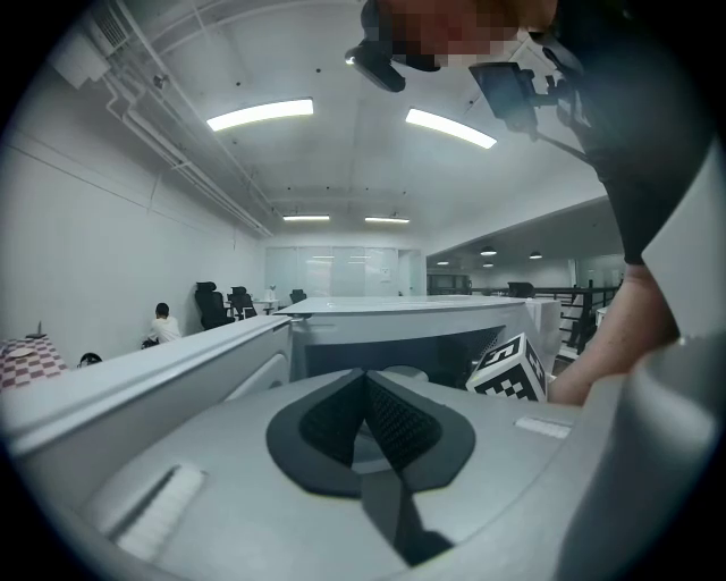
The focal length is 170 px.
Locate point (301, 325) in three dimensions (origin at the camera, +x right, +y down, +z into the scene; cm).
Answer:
(-6.3, 3.8, 16.7)

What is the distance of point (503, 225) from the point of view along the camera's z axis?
277.5 centimetres

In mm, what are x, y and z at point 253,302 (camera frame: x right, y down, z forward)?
(-2334, 319, 3308)

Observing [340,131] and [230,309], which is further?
[230,309]

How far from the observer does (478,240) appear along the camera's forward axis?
144.43 inches

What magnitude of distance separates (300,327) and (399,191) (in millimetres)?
5350

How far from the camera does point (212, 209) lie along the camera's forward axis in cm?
288.8

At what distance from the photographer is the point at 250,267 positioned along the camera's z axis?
4.713 meters

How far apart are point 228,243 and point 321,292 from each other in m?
3.121

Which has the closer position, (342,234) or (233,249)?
(233,249)

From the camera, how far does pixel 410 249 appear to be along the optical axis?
234.58 inches

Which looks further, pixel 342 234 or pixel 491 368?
pixel 342 234

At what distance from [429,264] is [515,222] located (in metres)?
3.533

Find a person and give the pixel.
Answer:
[166, 328]

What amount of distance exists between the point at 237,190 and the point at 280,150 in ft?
5.781

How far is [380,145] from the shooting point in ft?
9.292

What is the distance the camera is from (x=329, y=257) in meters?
5.659

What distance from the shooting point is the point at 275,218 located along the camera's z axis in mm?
5423
